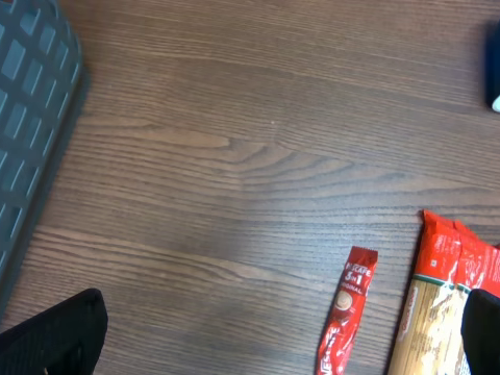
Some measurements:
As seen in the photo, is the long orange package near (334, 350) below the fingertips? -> yes
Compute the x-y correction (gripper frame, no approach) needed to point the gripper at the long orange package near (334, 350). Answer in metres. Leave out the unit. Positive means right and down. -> [0.05, 0.19]
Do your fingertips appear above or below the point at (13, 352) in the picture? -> above
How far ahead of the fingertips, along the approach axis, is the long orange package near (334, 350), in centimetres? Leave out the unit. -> 14
